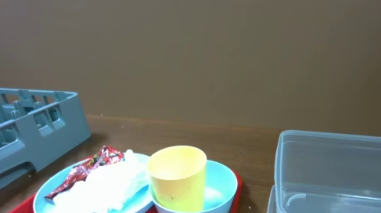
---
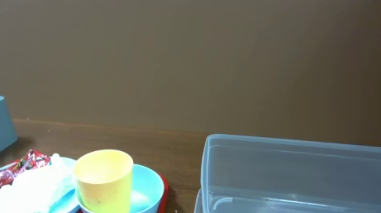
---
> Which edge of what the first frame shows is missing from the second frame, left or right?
Left
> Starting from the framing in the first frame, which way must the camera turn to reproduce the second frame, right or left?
Right
